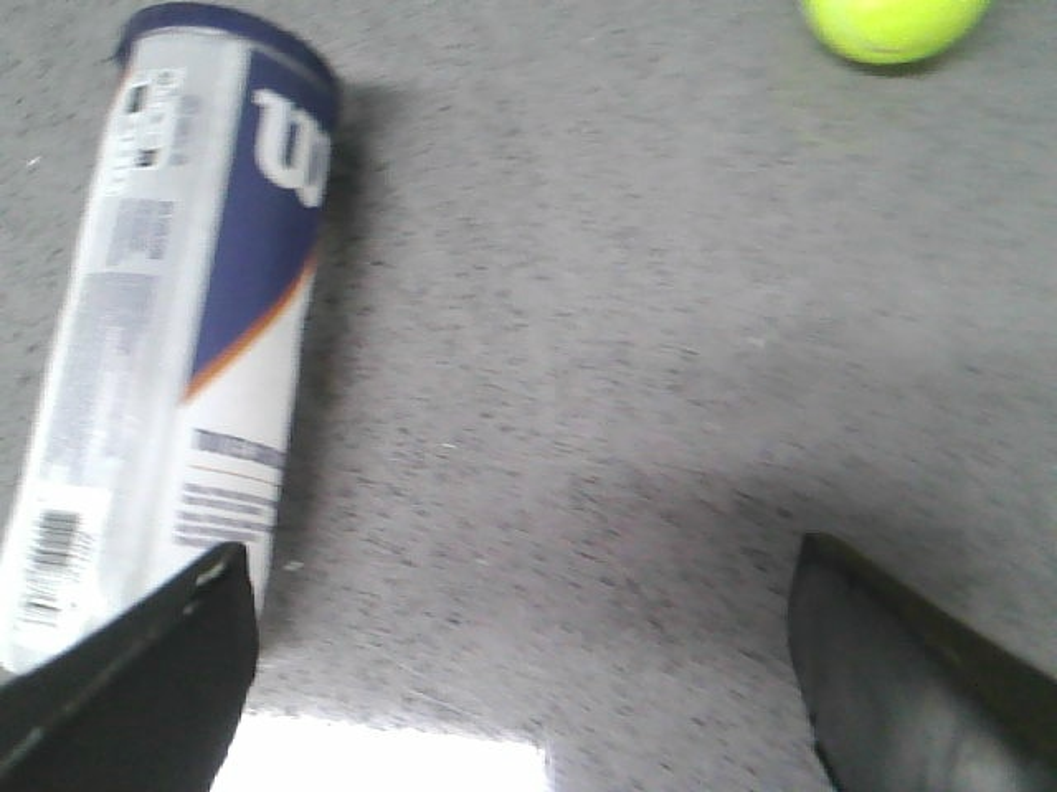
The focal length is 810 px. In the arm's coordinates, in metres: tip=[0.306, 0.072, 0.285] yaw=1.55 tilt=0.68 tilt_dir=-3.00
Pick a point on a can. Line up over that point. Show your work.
Can: pixel (156, 454)
Where the gripper would land: (610, 623)
Gap right in the picture ≈ -0.126 m
Gap up in the picture ≈ 0.049 m
Picture right, in the arm's axes = (cos(yaw), sin(yaw)) = (cos(1.55), sin(1.55)) = (0.021, 1.000)
Picture up, in the arm's axes = (-sin(yaw), cos(yaw)) = (-1.000, 0.021)
Move = gap right × picture right + gap up × picture up = -0.126 × (0.021, 1.000) + 0.049 × (-1.000, 0.021) = (-0.052, -0.125) m
New position = tip + move = (0.306, 0.072) + (-0.052, -0.125) = (0.254, -0.053) m
Length of the move = √((-0.052)² + (-0.125)²) = 0.135 m
Lined up before moving (within 0.02 m)? 0.135 ≥ 0.02, so no
